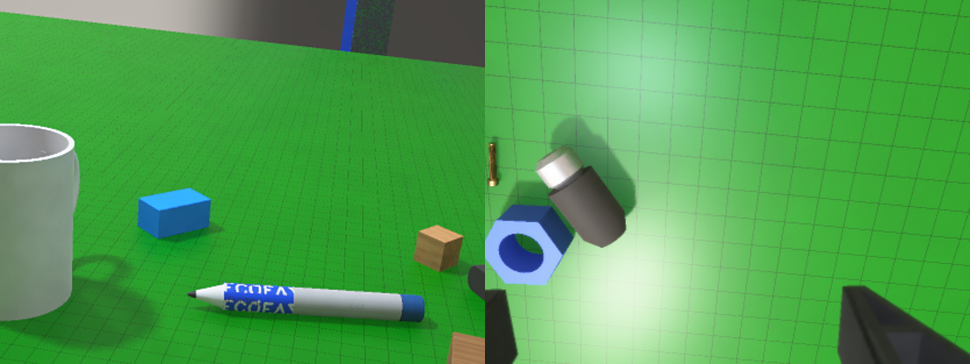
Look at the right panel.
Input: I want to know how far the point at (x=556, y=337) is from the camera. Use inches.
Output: 10.0 in.
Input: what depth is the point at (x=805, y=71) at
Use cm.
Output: Depth: 20.0 cm.
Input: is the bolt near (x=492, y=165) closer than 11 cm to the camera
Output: nope
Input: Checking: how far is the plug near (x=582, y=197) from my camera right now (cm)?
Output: Roughly 20.0 cm.
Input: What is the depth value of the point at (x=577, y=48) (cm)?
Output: Approximately 19.8 cm.
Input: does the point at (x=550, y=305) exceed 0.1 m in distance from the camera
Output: yep
